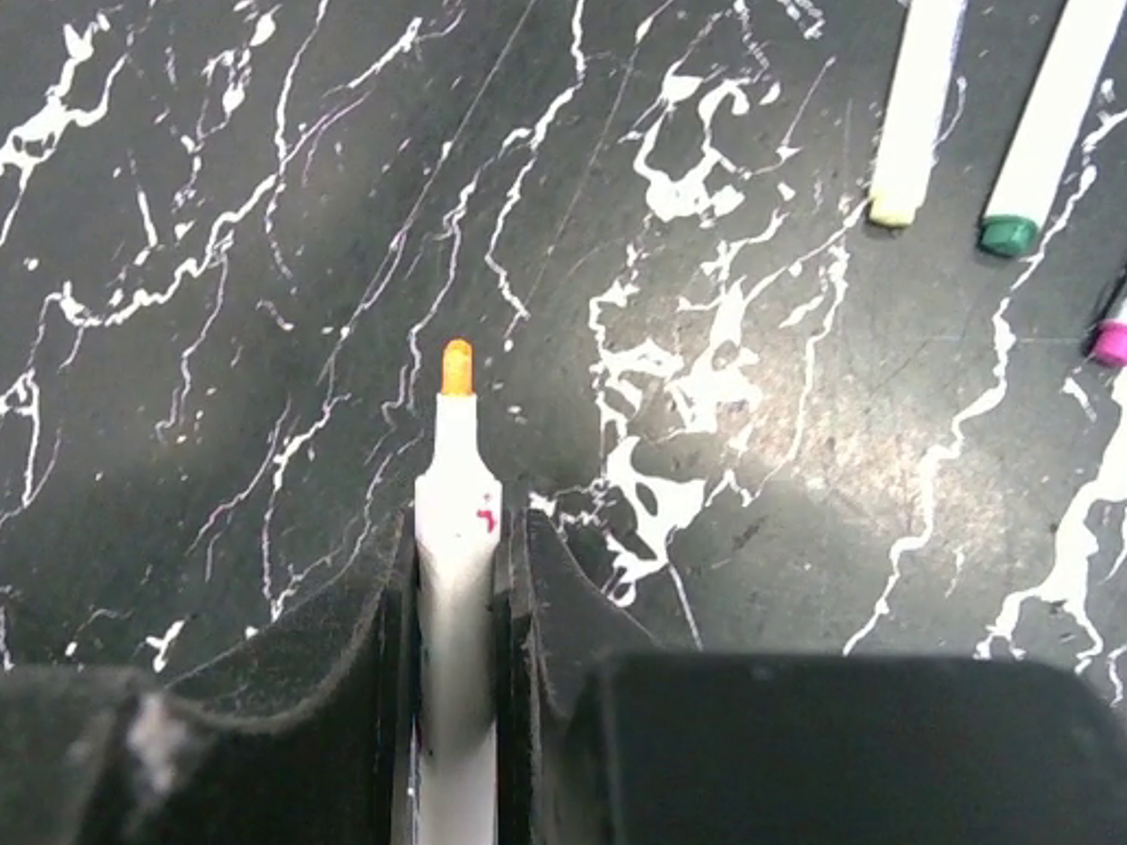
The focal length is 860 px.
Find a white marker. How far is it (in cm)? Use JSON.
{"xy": [1027, 184], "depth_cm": 20.6}
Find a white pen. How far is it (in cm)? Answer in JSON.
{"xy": [455, 494], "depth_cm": 14.6}
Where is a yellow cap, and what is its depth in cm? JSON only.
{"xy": [455, 365], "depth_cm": 15.5}
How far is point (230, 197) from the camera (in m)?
0.254
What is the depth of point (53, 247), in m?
0.264
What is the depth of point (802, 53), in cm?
22.6
